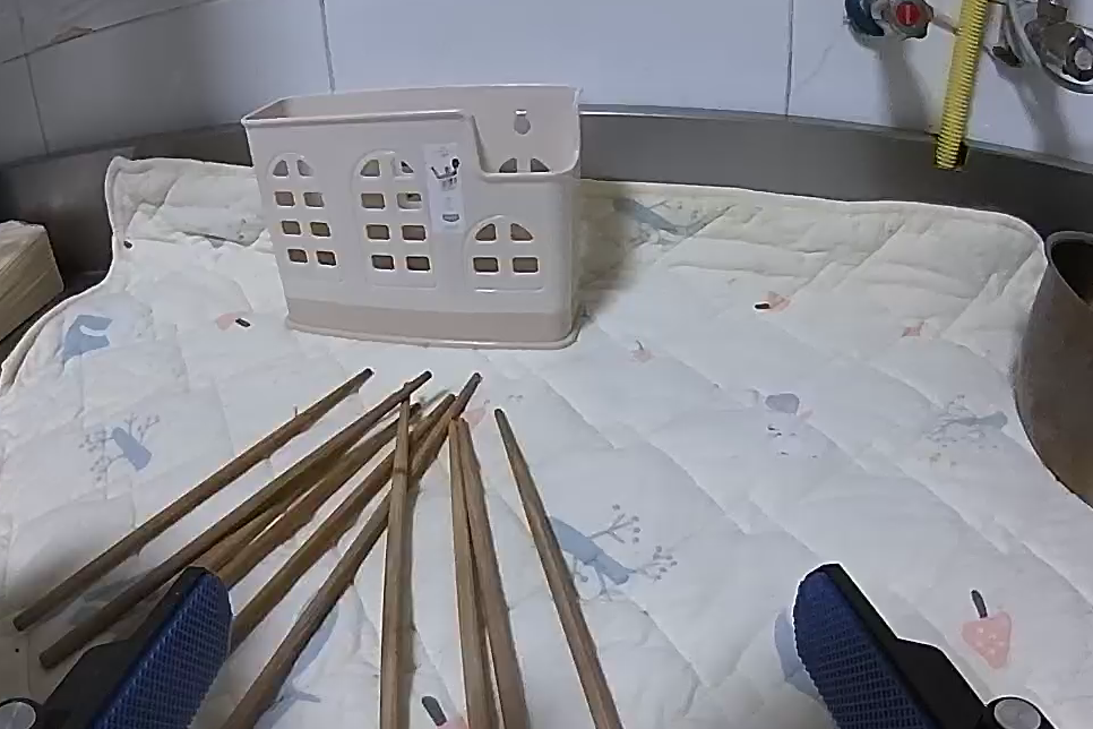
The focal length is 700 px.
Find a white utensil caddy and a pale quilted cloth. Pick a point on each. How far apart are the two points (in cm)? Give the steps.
White utensil caddy: at (423, 212), depth ≈ 37.2 cm
Pale quilted cloth: at (781, 391), depth ≈ 36.1 cm
Difference across the image ≈ 21.8 cm
Depth difference = 37.2 - 36.1 = 1.1 cm
Total distance = sqrt(difference across the image^2 + depth difference^2) = sqrt(21.8^2 + 1.1^2) = 21.8 cm
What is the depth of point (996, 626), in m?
0.217
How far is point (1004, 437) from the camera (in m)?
0.309
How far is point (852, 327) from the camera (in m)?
0.408
